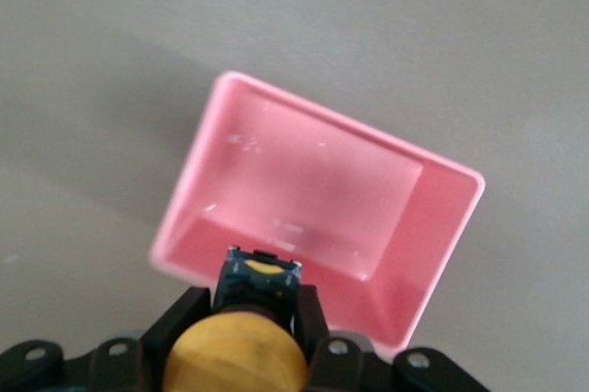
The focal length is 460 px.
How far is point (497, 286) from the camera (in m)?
0.32
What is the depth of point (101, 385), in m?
0.09
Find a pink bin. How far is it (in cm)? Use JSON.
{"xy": [286, 177], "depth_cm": 30.0}
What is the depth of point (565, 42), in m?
0.29
